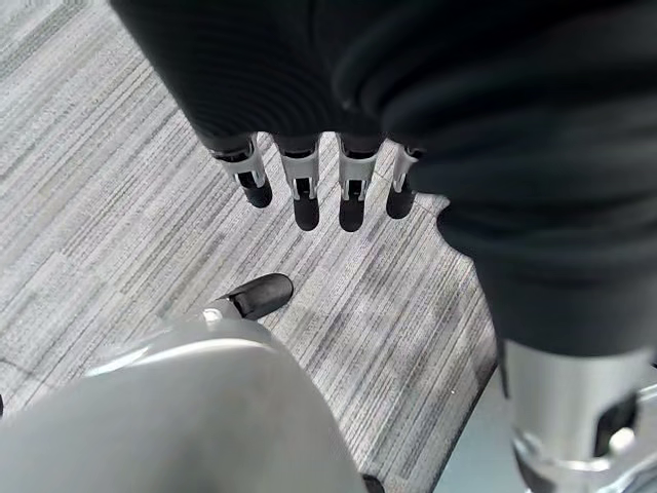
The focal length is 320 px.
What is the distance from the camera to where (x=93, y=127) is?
53.4cm

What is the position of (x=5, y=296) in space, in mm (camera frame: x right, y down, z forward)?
(-506, 47, 489)

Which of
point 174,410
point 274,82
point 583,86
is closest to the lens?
point 583,86

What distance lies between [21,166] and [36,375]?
1.086 ft

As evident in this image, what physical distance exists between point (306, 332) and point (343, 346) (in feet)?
0.22

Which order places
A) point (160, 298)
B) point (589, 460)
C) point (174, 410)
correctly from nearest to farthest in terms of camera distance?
point (589, 460), point (174, 410), point (160, 298)

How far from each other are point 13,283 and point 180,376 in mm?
494

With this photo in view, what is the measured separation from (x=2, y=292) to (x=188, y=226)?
29.1cm

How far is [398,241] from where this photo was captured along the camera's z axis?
1.914ft

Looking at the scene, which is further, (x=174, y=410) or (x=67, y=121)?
(x=67, y=121)

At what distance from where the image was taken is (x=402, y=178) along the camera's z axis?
5.25 inches

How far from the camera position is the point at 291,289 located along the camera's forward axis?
525 millimetres

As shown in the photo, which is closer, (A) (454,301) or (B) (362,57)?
(B) (362,57)

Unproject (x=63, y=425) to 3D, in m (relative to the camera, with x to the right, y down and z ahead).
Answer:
(-0.133, 0.078, 0.156)

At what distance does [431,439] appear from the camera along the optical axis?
0.56 m

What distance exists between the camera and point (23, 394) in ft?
1.58

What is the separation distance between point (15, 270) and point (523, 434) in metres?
0.69

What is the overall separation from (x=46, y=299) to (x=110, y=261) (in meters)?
0.11

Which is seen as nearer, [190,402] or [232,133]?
[232,133]

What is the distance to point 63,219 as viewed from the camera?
20.25 inches

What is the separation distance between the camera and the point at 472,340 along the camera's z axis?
59.2cm

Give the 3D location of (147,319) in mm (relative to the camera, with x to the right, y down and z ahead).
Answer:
(-300, 87, 514)

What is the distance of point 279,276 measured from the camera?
1.726ft
